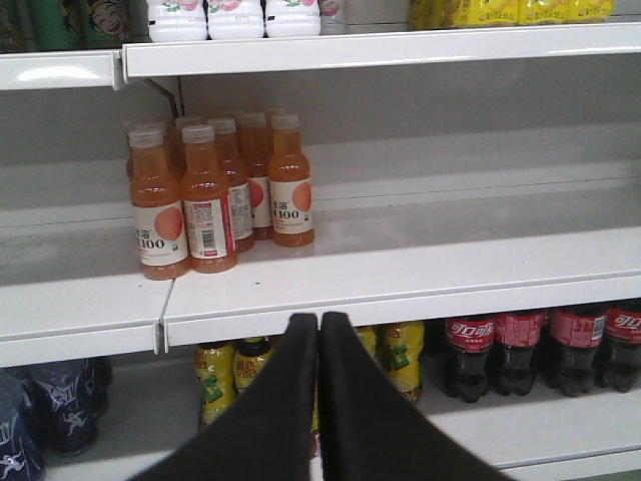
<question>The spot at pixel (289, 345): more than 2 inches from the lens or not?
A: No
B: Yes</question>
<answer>B</answer>
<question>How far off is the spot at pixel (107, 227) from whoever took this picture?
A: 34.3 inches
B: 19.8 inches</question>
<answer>A</answer>
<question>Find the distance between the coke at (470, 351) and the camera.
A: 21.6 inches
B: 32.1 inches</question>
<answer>B</answer>
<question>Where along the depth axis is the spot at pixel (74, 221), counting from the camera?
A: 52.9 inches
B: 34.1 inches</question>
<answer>B</answer>
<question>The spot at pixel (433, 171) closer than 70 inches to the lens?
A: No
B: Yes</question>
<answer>B</answer>
